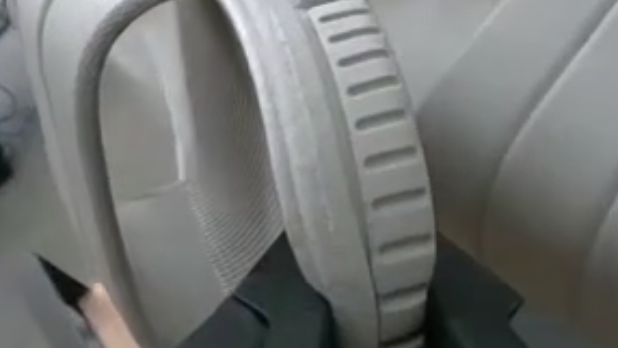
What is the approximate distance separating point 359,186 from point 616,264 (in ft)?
0.266

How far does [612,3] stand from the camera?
15.8cm

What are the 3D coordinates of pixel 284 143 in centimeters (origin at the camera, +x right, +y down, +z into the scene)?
(-0.3, -0.4, 8.0)

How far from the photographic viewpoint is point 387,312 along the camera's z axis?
0.077 m

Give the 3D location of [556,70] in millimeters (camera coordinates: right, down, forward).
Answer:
(55, -23, 156)

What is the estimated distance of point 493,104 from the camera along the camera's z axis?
161 millimetres

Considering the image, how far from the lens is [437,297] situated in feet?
0.251

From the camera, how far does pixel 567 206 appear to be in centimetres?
14.4

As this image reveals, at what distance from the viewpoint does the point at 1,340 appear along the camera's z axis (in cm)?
211.2

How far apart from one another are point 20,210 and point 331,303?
8.624ft

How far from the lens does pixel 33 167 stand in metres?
2.629

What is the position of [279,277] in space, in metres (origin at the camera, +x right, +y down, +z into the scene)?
(-0.003, 0.012, 0.081)

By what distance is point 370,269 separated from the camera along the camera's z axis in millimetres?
78

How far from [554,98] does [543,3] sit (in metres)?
0.028

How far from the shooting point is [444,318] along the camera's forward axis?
0.072 meters
